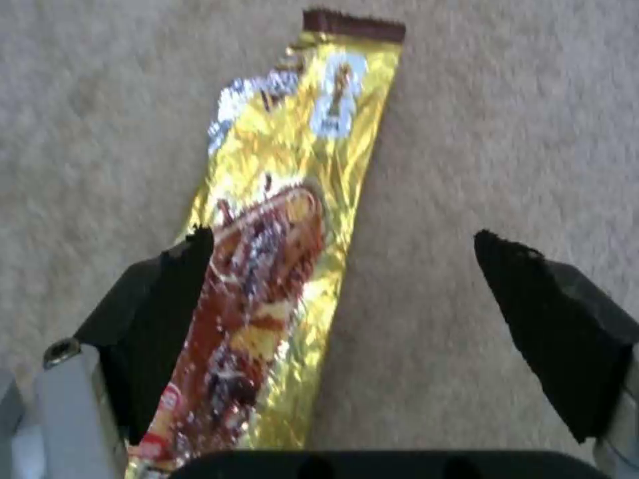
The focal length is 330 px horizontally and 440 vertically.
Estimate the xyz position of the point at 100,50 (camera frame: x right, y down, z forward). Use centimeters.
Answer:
(-10.9, -7.1, 15.8)

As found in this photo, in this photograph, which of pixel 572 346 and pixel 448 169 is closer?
pixel 572 346

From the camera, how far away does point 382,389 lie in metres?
0.133

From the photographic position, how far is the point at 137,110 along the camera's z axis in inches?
5.98

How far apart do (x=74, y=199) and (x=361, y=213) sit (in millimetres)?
128

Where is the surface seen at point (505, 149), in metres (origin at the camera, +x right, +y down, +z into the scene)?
(0.093, -0.035, 0.161)

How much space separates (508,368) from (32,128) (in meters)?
0.227

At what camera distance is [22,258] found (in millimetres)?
134

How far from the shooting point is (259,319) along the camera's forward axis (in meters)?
0.126

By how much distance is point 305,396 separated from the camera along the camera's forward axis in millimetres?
123

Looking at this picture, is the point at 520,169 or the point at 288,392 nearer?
the point at 288,392

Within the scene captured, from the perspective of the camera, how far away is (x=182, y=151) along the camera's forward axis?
0.149m

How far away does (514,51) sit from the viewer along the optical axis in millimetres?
175

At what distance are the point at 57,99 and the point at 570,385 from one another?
214 mm

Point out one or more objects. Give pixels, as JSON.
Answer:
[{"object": "wrapper", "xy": [280, 219]}]

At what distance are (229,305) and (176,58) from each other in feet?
0.326

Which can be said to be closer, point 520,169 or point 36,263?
point 36,263

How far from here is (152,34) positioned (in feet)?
0.530
